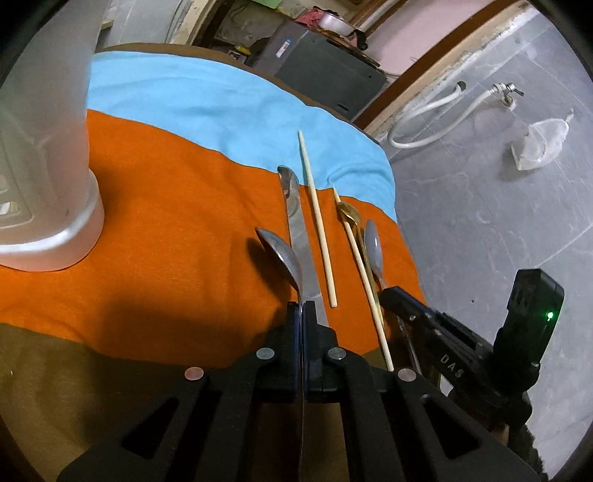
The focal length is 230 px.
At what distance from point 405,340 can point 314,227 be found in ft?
0.455

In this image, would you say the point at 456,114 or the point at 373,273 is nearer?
the point at 373,273

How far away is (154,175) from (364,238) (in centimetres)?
18.9

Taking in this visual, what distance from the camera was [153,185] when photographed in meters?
0.122

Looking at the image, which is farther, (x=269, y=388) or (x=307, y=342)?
(x=307, y=342)

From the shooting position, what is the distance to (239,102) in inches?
7.83

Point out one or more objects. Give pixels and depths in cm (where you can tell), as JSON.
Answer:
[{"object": "orange cloth", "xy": [167, 223], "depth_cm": 11.9}, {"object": "tall white holder cup", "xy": [48, 148]}, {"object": "round-bowled steel spoon", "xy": [282, 260], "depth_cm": 12.8}]

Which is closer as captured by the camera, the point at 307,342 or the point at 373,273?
the point at 307,342

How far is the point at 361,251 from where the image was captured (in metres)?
0.216

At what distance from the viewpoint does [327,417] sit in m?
0.113

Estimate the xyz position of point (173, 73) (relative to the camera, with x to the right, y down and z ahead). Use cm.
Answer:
(-13.1, -18.5, 15.7)

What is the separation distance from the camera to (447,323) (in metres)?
0.187

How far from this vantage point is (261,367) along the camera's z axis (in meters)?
0.071

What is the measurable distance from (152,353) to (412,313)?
0.616 feet

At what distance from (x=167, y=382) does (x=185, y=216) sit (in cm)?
9.5

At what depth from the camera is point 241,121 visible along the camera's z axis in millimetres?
194

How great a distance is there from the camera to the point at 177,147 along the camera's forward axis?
5.64 inches

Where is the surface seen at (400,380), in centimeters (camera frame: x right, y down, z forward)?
(3.4, 4.3, 6.1)
